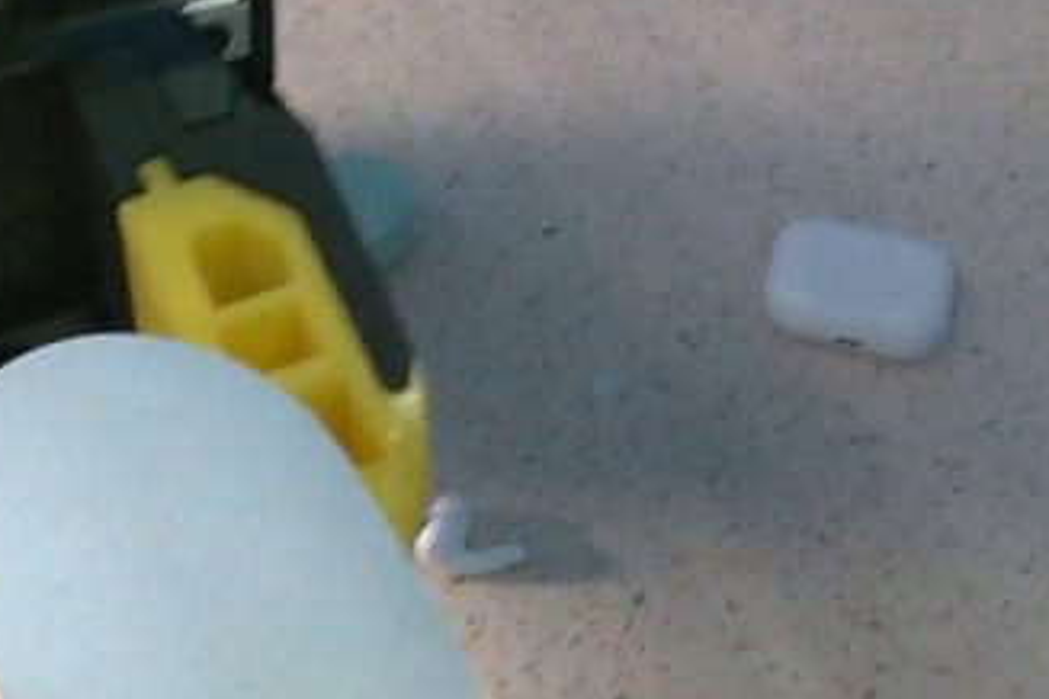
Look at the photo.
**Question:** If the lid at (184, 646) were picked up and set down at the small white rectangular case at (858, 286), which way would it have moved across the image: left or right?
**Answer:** right

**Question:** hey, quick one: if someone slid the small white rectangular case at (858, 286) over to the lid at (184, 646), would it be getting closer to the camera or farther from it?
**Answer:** closer

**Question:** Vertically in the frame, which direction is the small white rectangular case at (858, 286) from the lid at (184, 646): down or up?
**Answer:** up

